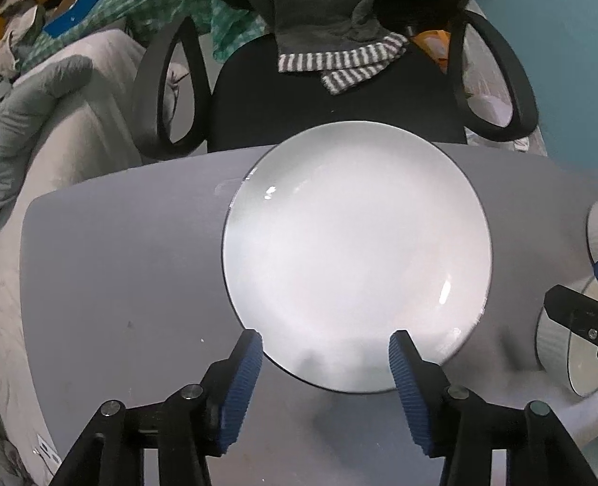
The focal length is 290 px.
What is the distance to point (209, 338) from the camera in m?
0.217

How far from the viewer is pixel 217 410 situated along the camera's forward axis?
0.072 m

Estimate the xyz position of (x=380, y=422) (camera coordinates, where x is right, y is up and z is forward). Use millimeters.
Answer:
(66, -150, 202)

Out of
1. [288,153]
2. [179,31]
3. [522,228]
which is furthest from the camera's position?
[179,31]

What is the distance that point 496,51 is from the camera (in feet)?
1.010

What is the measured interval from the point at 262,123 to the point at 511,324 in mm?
475

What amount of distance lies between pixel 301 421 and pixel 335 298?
0.109 meters

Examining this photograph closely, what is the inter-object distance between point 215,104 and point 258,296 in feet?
1.470

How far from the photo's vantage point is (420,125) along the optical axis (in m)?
0.472

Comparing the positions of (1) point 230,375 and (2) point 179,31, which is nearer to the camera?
(1) point 230,375

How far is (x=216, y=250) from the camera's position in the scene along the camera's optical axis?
0.226 metres

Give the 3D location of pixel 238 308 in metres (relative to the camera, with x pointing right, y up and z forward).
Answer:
(-0.037, -0.039, 0.171)

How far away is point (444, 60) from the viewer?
2.062 ft

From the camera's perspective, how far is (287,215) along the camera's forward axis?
7.85 inches

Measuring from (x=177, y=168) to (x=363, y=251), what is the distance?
0.173 meters

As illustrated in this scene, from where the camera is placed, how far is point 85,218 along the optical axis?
23.7 cm

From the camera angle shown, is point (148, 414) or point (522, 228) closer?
point (148, 414)

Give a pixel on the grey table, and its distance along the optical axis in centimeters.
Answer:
[127, 273], 22.7 centimeters
